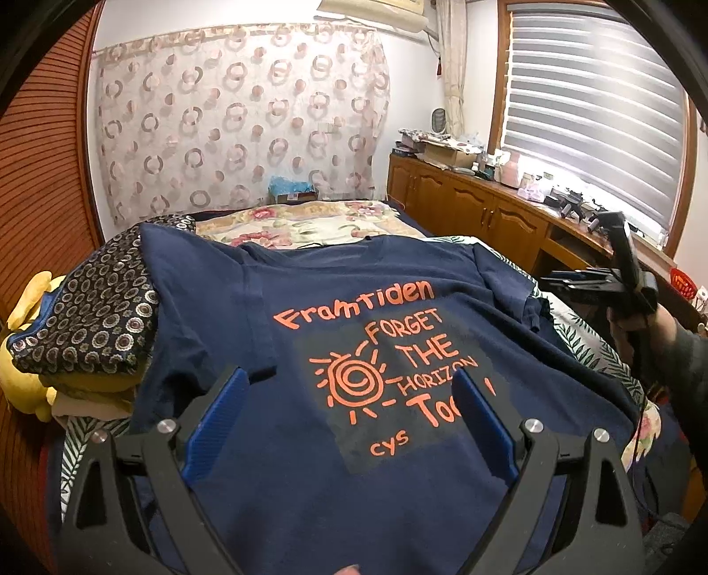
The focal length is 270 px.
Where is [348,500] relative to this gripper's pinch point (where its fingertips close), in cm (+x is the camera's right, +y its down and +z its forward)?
(-0.2, 9.9, 1.1)

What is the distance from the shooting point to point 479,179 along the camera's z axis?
1496mm

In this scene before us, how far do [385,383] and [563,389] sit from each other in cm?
19.3

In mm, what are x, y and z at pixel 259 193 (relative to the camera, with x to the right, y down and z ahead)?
(-695, -767, 1876)

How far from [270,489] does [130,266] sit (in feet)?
0.812

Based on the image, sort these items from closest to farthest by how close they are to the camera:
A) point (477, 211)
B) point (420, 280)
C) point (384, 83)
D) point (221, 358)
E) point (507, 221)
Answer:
point (221, 358) < point (420, 280) < point (507, 221) < point (477, 211) < point (384, 83)

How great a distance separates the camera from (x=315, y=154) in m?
1.879

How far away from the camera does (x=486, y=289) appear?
338mm

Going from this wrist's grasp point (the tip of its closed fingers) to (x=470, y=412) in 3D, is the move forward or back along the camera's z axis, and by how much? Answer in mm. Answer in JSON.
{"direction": "back", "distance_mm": 41}

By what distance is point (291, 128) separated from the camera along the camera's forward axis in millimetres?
1705

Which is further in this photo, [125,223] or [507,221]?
[125,223]

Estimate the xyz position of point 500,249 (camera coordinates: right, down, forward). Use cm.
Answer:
(84.9, -25.7, 137.5)

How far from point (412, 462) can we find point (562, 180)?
1893mm

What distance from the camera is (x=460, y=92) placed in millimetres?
1609

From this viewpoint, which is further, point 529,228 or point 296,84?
point 296,84

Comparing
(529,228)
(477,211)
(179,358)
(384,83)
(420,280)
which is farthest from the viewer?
(384,83)

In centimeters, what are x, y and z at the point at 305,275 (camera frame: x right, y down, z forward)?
(-6.0, -2.5, 35.3)

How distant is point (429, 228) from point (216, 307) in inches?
74.71

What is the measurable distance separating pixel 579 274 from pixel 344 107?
6.705 ft

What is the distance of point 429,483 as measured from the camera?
5.90 inches

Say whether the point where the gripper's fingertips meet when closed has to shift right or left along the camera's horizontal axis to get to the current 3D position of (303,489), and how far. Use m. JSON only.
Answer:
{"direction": "left", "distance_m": 0.031}

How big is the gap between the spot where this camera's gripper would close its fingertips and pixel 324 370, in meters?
0.111

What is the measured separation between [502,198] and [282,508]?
1.595 m

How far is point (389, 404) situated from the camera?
0.686ft

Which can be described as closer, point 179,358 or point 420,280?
point 179,358

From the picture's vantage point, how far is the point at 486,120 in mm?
1560

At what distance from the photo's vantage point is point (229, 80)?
1294mm
